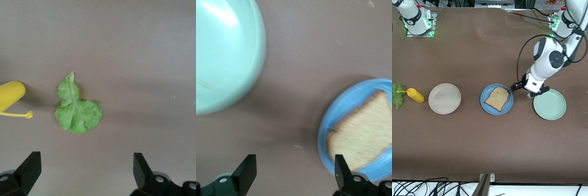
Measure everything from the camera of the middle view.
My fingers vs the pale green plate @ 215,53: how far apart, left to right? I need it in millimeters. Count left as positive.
106
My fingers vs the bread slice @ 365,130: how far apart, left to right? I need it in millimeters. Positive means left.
-110
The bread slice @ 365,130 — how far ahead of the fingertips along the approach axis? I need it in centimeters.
10
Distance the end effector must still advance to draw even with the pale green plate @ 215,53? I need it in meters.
0.05
